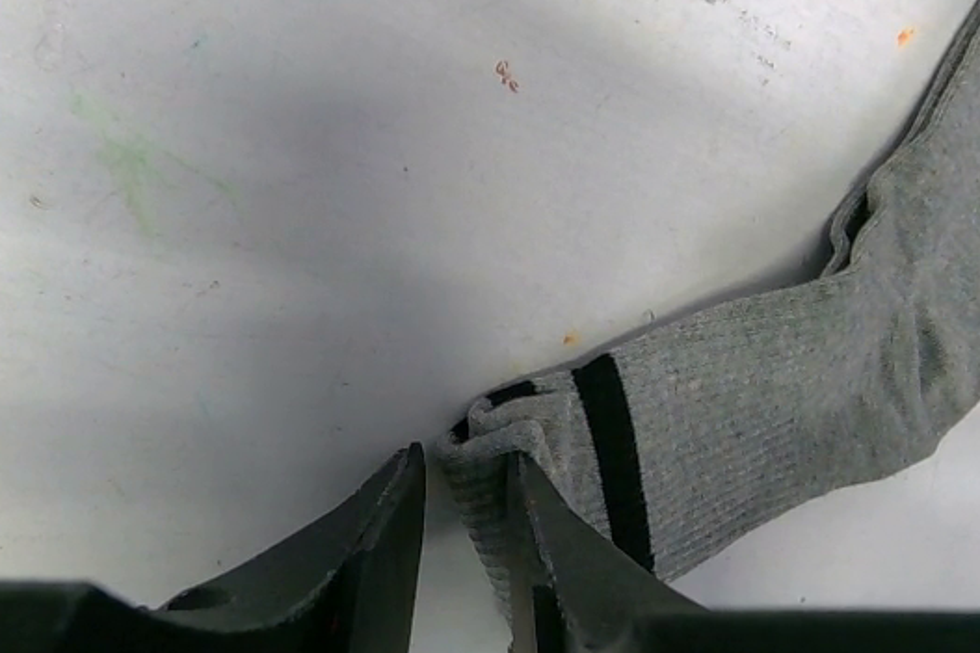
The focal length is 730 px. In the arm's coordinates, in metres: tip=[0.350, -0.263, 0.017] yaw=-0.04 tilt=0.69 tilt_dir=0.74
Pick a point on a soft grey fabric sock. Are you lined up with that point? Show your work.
Soft grey fabric sock: at (767, 402)
Where the gripper would land, going straight down: (453, 459)
Error right in the image ≈ 0.091 m
Error up in the image ≈ -0.005 m (measured parallel to the ground, though from here the point appears above the landing spot)
Image right, in the arm's axes = (cos(yaw), sin(yaw)) = (cos(-0.04), sin(-0.04)) = (0.999, -0.040)
Image up, in the arm's axes = (-sin(yaw), cos(yaw)) = (0.040, 0.999)
Move = error right × image right + error up × image up = 0.091 × (0.999, -0.040) + (-0.005) × (0.040, 0.999) = (0.091, -0.009) m
Target = tip + move = (0.350, -0.263) + (0.091, -0.009) = (0.441, -0.272) m
Distance to move = √(0.091² + (-0.009)²) = 0.091 m
Lined up (within 0.02 m)? 0.091 ≥ 0.02, so no
